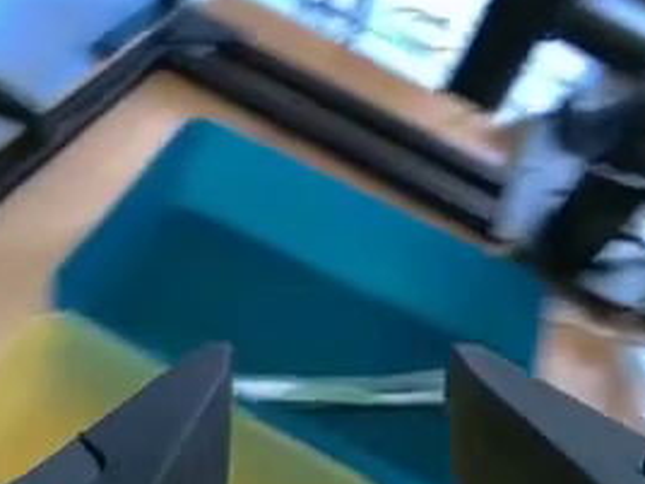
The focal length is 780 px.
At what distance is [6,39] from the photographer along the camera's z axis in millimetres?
1959

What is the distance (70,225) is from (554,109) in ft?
1.479

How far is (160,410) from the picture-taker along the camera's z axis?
0.264 ft

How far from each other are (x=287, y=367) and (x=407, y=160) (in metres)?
0.240

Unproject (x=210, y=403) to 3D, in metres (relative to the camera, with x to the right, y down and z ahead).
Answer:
(-0.012, 0.018, 0.084)

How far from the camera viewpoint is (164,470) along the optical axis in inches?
2.64

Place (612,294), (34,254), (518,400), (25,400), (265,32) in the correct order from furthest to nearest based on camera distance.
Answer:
1. (265,32)
2. (612,294)
3. (34,254)
4. (25,400)
5. (518,400)

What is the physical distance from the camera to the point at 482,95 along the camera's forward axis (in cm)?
92.9

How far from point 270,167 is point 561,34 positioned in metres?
0.513

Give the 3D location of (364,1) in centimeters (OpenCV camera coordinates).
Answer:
(13.4, -79.1, 257.9)

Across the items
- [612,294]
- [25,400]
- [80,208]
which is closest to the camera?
[25,400]

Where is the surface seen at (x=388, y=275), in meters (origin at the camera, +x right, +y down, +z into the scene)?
(0.043, 0.023, 0.525)

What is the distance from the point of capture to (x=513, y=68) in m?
0.908

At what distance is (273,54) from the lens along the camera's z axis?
669 mm

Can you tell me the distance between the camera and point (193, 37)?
25.23 inches

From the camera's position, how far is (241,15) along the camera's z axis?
2.319 ft

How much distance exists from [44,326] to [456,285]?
26.8cm

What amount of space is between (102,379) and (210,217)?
0.177m

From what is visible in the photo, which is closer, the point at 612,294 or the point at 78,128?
the point at 78,128

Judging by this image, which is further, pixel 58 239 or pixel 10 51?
pixel 10 51

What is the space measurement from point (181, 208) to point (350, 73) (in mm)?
249

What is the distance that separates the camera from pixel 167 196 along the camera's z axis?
0.508 m
